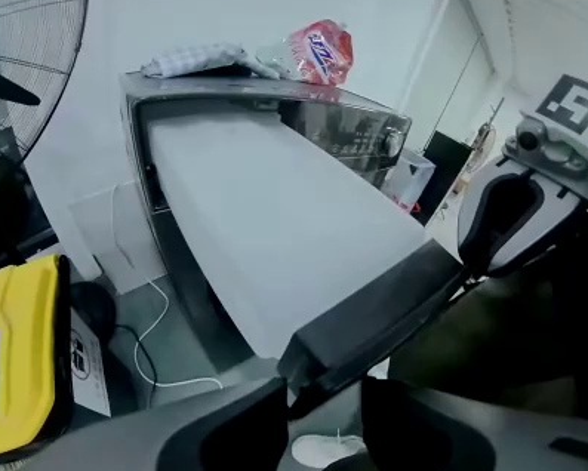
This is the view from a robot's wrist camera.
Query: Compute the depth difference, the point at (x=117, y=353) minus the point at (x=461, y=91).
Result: around -6.3ft
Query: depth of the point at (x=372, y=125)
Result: around 1.3ft
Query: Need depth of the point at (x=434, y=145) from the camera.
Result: around 6.0ft
